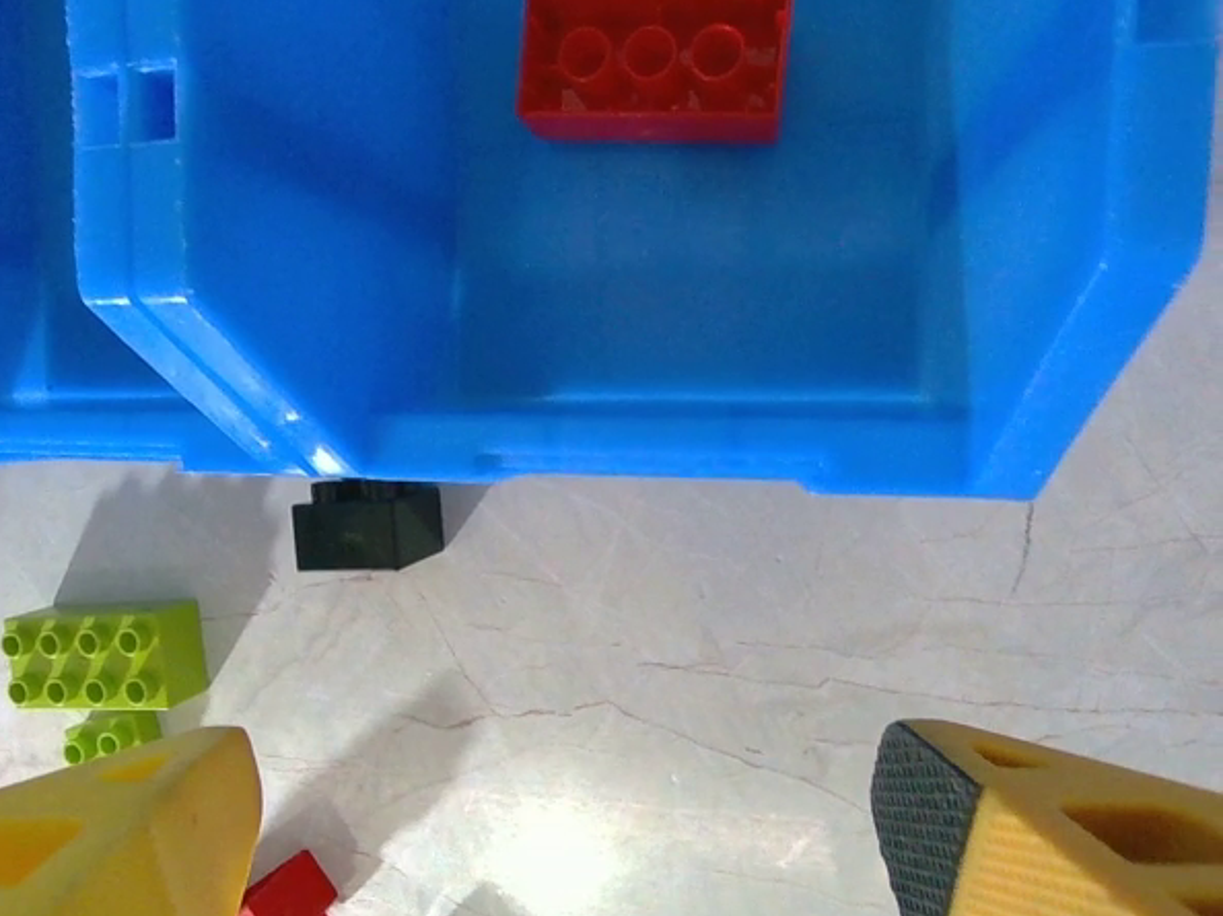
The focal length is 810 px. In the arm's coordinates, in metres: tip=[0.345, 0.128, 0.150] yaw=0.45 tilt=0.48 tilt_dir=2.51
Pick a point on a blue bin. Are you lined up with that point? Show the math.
Blue bin: at (896, 297)
Going straight down, the gripper lands at: (685, 570)
Offset right in the picture ≈ 0.054 m
Offset up in the picture ≈ 0.071 m
Picture right, in the arm's axes = (cos(yaw), sin(yaw)) = (cos(0.45), sin(0.45)) = (0.900, 0.435)
Picture up, in the arm's axes = (-sin(yaw), cos(yaw)) = (-0.435, 0.900)
Move = offset right · picture right + offset up · picture up = 0.054 · (0.900, 0.435) + 0.071 · (-0.435, 0.900) = (0.018, 0.087) m
Goal = tip + move = (0.345, 0.128) + (0.018, 0.087) = (0.363, 0.215) m
Distance to move = √(0.018² + 0.087²) = 0.089 m
Lined up (within 0.02 m)? 0.089 ≥ 0.02, so no
